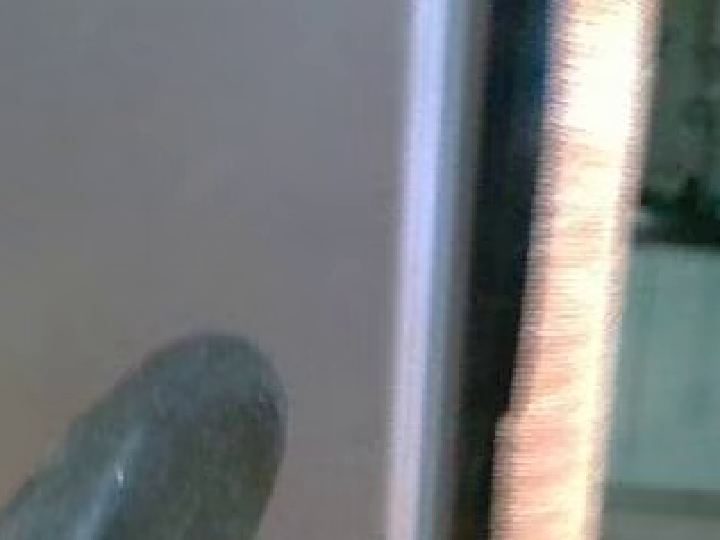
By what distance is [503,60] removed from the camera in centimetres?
16.0

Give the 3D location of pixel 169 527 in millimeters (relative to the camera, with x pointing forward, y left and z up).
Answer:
(73, 14, -20)

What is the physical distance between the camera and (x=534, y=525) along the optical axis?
0.614 ft

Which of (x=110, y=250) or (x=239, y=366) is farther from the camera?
(x=110, y=250)

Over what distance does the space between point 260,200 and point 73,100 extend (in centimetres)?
3.5

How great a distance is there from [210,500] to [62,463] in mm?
14

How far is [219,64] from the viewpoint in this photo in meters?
0.159

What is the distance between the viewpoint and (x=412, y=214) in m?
0.164

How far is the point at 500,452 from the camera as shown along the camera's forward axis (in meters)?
0.178

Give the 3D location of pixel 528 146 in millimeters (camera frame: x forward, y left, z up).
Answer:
(166, -30, 22)

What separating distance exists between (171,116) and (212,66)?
0.011m

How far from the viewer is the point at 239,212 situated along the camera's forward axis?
6.49 inches

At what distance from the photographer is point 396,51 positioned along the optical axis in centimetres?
15.7

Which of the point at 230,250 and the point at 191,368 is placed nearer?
the point at 191,368

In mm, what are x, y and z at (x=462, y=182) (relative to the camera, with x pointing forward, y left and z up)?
(164, -18, 15)

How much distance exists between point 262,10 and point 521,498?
0.342 feet

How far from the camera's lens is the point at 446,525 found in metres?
0.178

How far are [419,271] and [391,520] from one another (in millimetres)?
49

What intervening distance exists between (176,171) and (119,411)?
3.64 inches

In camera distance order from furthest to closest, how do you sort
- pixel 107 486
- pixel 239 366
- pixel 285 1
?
pixel 285 1 > pixel 239 366 > pixel 107 486

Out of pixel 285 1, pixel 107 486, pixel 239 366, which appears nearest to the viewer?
pixel 107 486

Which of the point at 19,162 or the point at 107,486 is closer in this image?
the point at 107,486

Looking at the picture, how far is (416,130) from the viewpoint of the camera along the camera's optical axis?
0.161 meters
